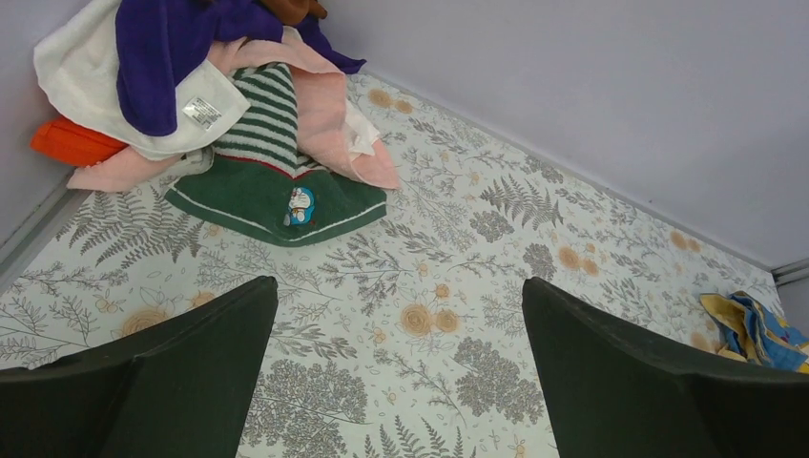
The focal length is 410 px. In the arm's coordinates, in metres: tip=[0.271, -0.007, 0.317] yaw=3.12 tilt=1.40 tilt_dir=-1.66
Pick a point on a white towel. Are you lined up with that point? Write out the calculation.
White towel: at (76, 52)
Where the gripper would land if lowered straight down: (289, 398)
Error right in the image: about -0.242 m
Error up in the image: about 0.268 m
Image right, in the arm's axes = (cos(yaw), sin(yaw)) = (cos(3.12), sin(3.12)) = (-1.000, 0.022)
Image up, in the arm's axes = (-sin(yaw), cos(yaw)) = (-0.022, -1.000)
Move = error right * image right + error up * image up = -0.242 * (-1.000, 0.022) + 0.268 * (-0.022, -1.000) = (0.236, -0.273) m
New position = tip + move = (0.271, -0.007) + (0.236, -0.273) = (0.507, -0.280) m
Length of the move = sqrt(0.236^2 + (-0.273)^2) = 0.361 m
Lined up (within 0.02 m)? 0.361 >= 0.02, so no
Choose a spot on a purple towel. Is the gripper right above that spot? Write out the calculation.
Purple towel: at (167, 29)
Where the gripper would land if lowered straight down: (289, 398)
Error right in the image: about -0.173 m
Error up in the image: about 0.299 m
Image right, in the arm's axes = (cos(yaw), sin(yaw)) = (cos(3.12), sin(3.12)) = (-1.000, 0.022)
Image up, in the arm's axes = (-sin(yaw), cos(yaw)) = (-0.022, -1.000)
Move = error right * image right + error up * image up = -0.173 * (-1.000, 0.022) + 0.299 * (-0.022, -1.000) = (0.166, -0.303) m
New position = tip + move = (0.271, -0.007) + (0.166, -0.303) = (0.437, -0.310) m
Length of the move = sqrt(0.166^2 + (-0.303)^2) = 0.345 m
Lined up (within 0.02 m)? 0.345 >= 0.02, so no
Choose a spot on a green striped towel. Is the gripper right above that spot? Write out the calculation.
Green striped towel: at (268, 193)
Where the gripper would land if lowered straight down: (289, 398)
Error right in the image: about -0.055 m
Error up in the image: about 0.199 m
Image right, in the arm's axes = (cos(yaw), sin(yaw)) = (cos(3.12), sin(3.12)) = (-1.000, 0.022)
Image up, in the arm's axes = (-sin(yaw), cos(yaw)) = (-0.022, -1.000)
Move = error right * image right + error up * image up = -0.055 * (-1.000, 0.022) + 0.199 * (-0.022, -1.000) = (0.051, -0.200) m
New position = tip + move = (0.271, -0.007) + (0.051, -0.200) = (0.322, -0.207) m
Length of the move = sqrt(0.051^2 + (-0.200)^2) = 0.206 m
Lined up (within 0.02 m)? 0.206 >= 0.02, so no
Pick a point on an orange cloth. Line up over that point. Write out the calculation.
Orange cloth: at (72, 143)
Where the gripper would land if lowered straight down: (289, 398)
Error right in the image: about -0.234 m
Error up in the image: about 0.201 m
Image right, in the arm's axes = (cos(yaw), sin(yaw)) = (cos(3.12), sin(3.12)) = (-1.000, 0.022)
Image up, in the arm's axes = (-sin(yaw), cos(yaw)) = (-0.022, -1.000)
Move = error right * image right + error up * image up = -0.234 * (-1.000, 0.022) + 0.201 * (-0.022, -1.000) = (0.230, -0.206) m
New position = tip + move = (0.271, -0.007) + (0.230, -0.206) = (0.501, -0.213) m
Length of the move = sqrt(0.230^2 + (-0.206)^2) = 0.309 m
Lined up before the move (within 0.02 m)? 0.309 >= 0.02, so no
